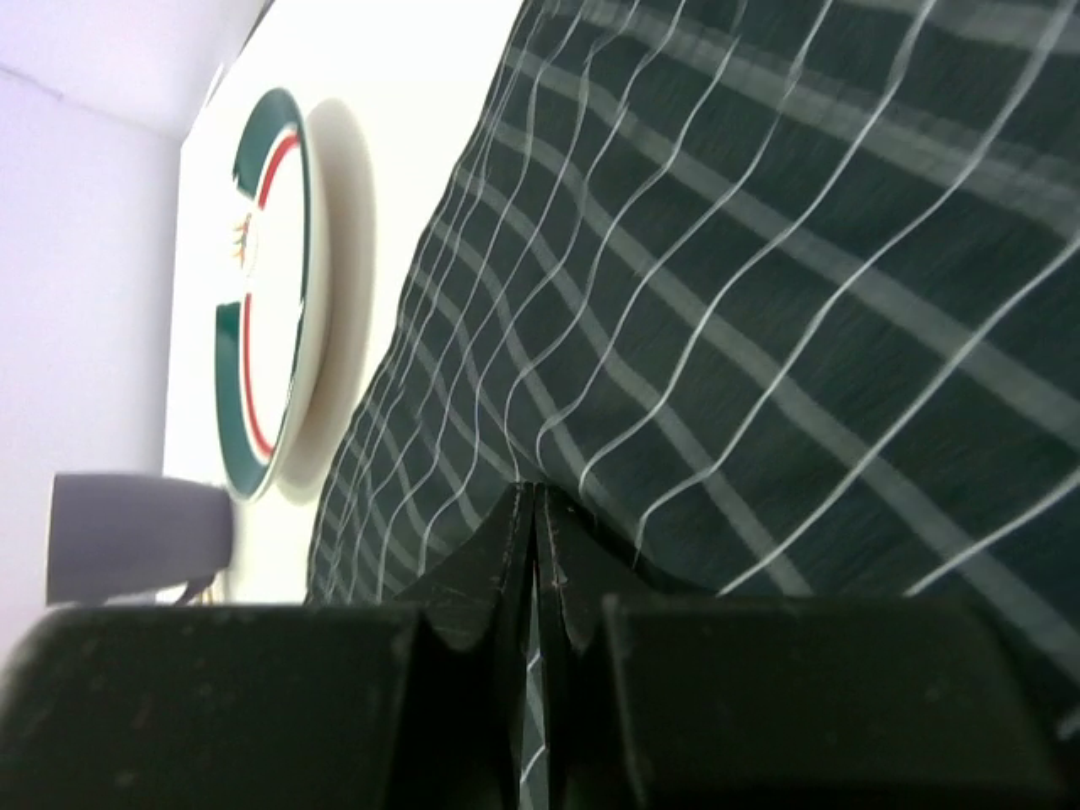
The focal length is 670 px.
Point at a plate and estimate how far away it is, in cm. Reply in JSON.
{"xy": [272, 302], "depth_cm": 37.8}
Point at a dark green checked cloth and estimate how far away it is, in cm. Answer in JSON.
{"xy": [739, 291], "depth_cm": 11.1}
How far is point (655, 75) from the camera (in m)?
0.133
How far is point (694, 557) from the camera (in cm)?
10.9
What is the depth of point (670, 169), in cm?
12.7
